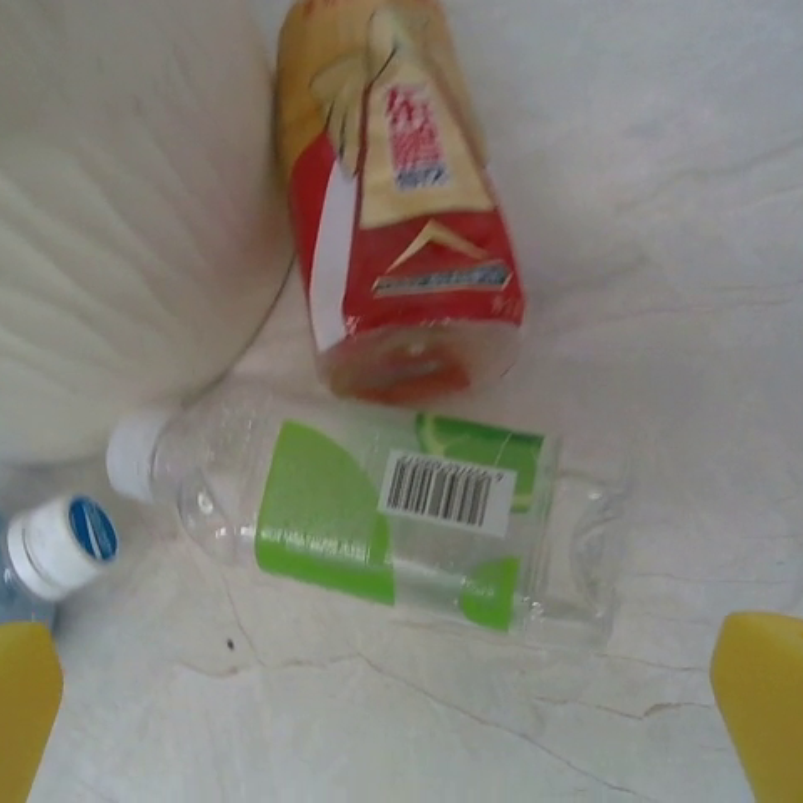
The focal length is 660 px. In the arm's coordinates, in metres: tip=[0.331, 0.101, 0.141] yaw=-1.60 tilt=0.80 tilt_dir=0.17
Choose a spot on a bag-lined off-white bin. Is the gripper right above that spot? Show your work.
Bag-lined off-white bin: at (66, 260)
Going straight down, the gripper lands at: (460, 633)
Gap right in the picture: about -0.085 m
Gap up in the picture: about 0.090 m
Picture right, in the arm's axes = (cos(yaw), sin(yaw)) = (cos(-1.60), sin(-1.60)) = (-0.029, -1.000)
Picture up, in the arm's axes = (-sin(yaw), cos(yaw)) = (1.000, -0.029)
Move = gap right * picture right + gap up * picture up = -0.085 * (-0.029, -1.000) + 0.090 * (1.000, -0.029) = (0.092, 0.082) m
Goal = tip + move = (0.331, 0.101) + (0.092, 0.082) = (0.423, 0.183) m
Distance to move = sqrt(0.092^2 + 0.082^2) = 0.123 m
Lined up (within 0.02 m)? 0.123 >= 0.02, so no
